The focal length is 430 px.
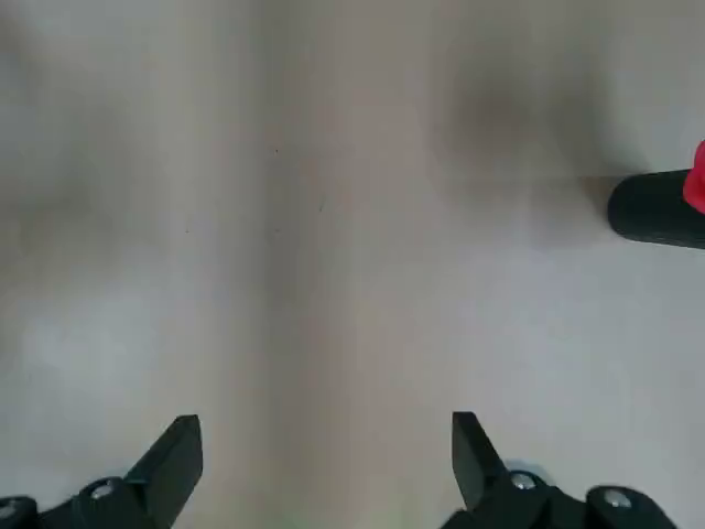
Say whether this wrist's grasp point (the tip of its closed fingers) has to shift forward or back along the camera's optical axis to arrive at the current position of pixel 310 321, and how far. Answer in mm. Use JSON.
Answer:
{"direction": "forward", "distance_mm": 480}

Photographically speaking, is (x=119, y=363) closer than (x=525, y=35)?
No

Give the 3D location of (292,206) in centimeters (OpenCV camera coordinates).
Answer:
(-8.8, -8.5, 61.1)

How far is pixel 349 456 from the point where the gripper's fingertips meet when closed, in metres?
0.57

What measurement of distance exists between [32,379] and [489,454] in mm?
762

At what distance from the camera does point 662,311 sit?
0.63 m

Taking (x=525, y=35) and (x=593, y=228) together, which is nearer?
(x=525, y=35)

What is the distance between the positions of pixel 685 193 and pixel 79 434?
32.66 inches

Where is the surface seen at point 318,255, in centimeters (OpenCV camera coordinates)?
(-5.1, -1.6, 62.0)

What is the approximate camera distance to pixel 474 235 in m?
0.61

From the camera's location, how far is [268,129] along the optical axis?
595mm

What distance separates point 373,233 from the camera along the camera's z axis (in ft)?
2.02

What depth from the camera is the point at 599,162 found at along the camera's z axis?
598mm

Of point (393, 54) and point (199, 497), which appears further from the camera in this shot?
point (199, 497)

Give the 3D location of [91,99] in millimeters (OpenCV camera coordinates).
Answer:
(-367, -233, 592)

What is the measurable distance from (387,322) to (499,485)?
53.6 cm

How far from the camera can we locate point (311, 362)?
644 mm

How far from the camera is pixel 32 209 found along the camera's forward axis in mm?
614

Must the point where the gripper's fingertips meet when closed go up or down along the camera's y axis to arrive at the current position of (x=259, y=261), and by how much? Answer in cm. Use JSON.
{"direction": "up", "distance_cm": 6.1}

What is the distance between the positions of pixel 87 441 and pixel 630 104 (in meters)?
0.95

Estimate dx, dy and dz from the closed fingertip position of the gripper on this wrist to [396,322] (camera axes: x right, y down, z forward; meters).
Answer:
(0.071, 0.028, 0.479)

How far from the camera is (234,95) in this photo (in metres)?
0.59

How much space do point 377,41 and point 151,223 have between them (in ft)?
1.34

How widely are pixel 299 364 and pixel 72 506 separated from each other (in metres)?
0.56

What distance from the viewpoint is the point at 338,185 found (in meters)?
0.61
